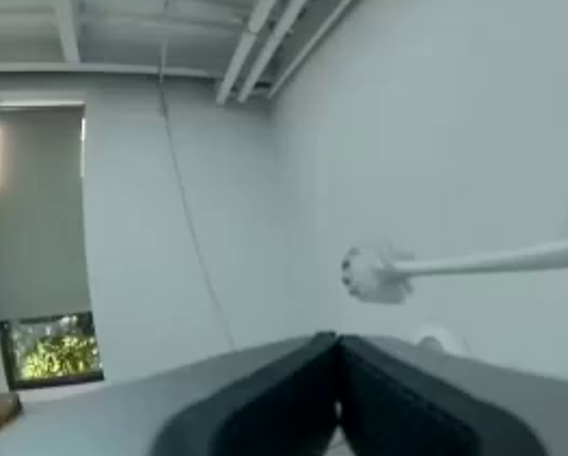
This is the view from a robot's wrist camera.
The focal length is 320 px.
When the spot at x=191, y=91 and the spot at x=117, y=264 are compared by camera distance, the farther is the spot at x=191, y=91.
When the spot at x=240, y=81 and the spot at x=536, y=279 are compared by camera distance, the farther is the spot at x=240, y=81.
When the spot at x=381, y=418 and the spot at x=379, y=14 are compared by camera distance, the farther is the spot at x=379, y=14.
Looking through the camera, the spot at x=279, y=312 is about two hundred fifty-seven centimetres away.
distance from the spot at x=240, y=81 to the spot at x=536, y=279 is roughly two hundred fifty-three centimetres
